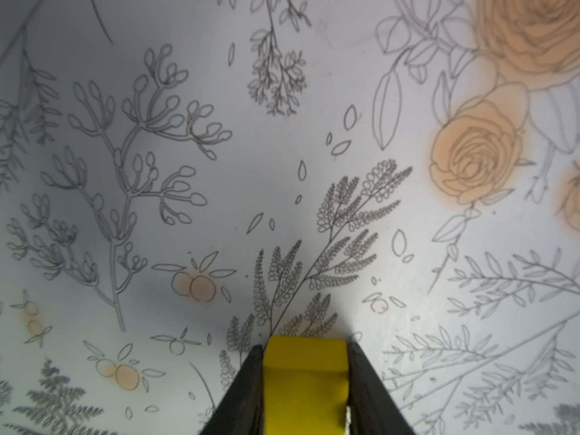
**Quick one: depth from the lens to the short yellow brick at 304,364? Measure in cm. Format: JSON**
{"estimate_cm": 8.3}

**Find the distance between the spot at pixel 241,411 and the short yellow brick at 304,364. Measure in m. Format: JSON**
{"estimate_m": 0.024}

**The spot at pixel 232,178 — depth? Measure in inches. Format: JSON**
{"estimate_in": 3.4}

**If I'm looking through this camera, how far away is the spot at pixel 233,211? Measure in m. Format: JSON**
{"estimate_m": 0.089}

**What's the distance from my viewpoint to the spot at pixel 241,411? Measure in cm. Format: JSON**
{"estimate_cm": 6.7}

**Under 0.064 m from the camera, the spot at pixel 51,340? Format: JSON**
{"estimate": false}

